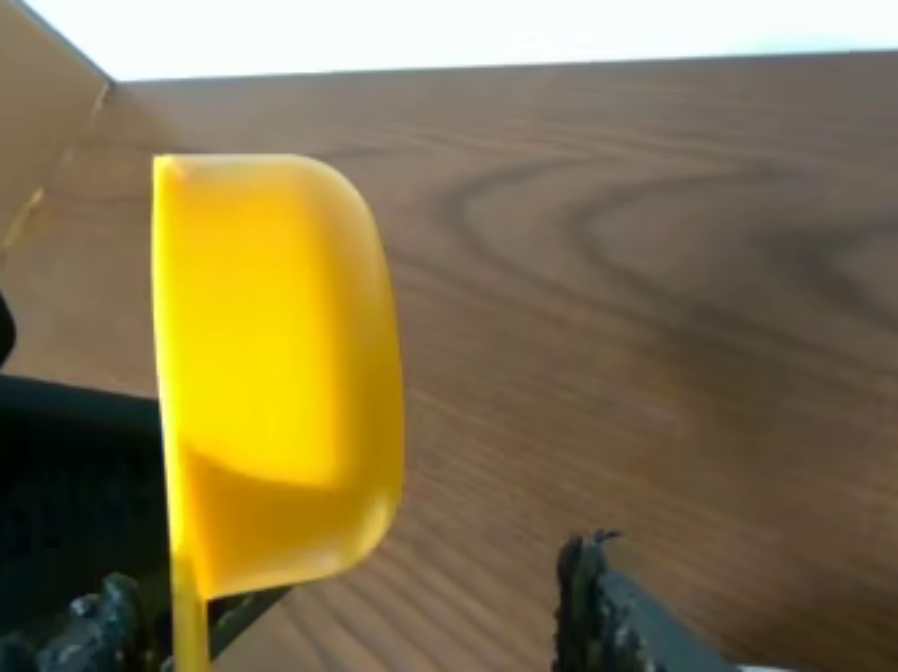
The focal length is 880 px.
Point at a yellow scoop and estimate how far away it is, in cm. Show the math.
Position in the image: (273, 317)
Opposite edges: (167, 493), (399, 479)
Apparent size = sqrt((399 - 167)^2 + (493 - 479)^2) = 232 px
True size: about 2.8 cm
Distance = focal length * true size / apparent size = 880 * 2.8 / 232 = 10.6 cm
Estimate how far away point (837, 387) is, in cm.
32.5
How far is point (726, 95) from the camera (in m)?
0.418
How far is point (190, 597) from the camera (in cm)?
10.0
